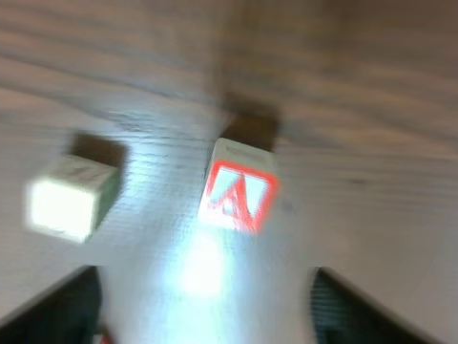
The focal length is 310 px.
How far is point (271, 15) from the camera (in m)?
0.132
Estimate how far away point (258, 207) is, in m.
0.137
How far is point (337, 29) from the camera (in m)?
0.132
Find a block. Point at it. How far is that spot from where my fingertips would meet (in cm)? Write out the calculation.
Where the fingertips would meet: pixel (199, 282), depth ≈ 9.5 cm
Block: pixel (241, 185), depth ≈ 13.3 cm
Forward = object depth − fingertip depth = 13.3 − 9.5 = 3.8 cm
Right of the fingertips ≈ 1.8 cm
Down from the fingertips ≈ -2.8 cm
Total distance = √(forward² + right² + down²) = √(3.8² + 1.8² + (-2.8)²) = 5.1 cm
